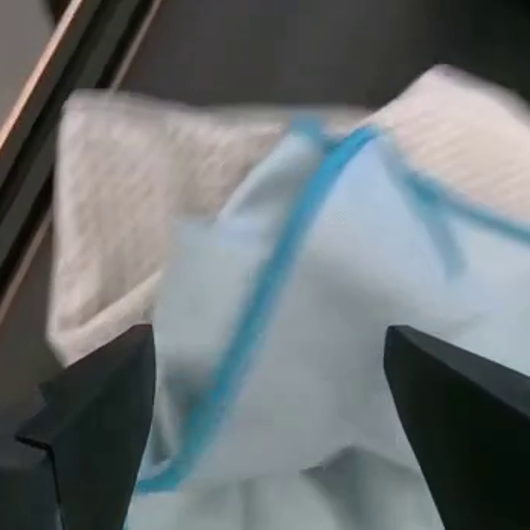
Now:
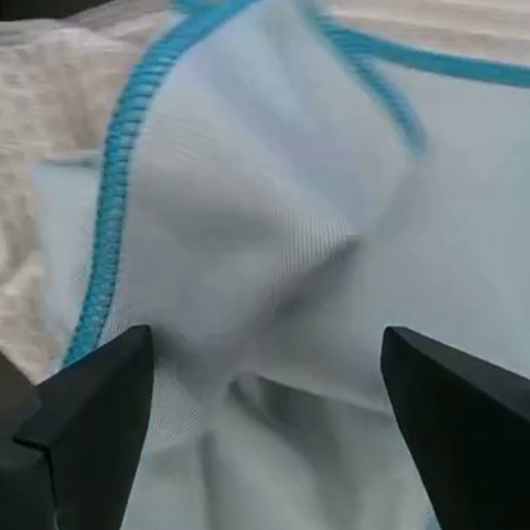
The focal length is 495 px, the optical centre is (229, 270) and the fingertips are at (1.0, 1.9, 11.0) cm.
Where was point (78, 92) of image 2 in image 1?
[193, 170]
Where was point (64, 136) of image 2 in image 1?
[176, 201]
